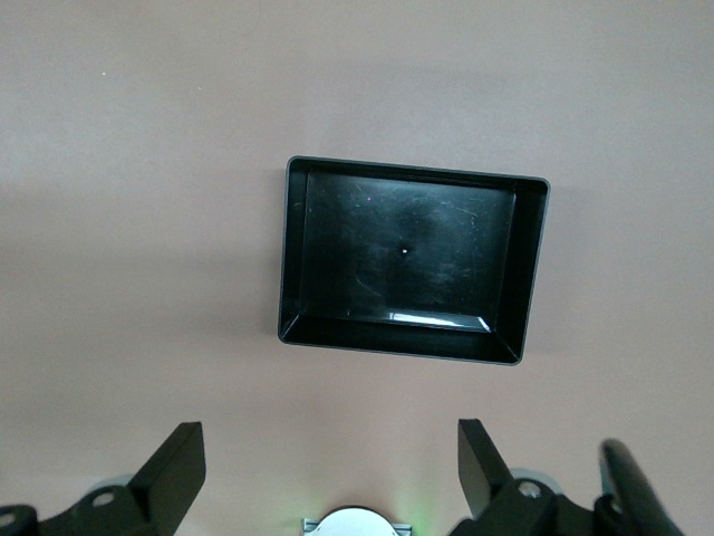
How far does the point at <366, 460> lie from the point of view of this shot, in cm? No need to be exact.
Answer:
I'd say 71cm.
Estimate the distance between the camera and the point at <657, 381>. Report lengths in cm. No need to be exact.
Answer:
About 66cm from the camera.
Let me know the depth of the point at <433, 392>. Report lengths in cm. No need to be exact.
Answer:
68cm from the camera.
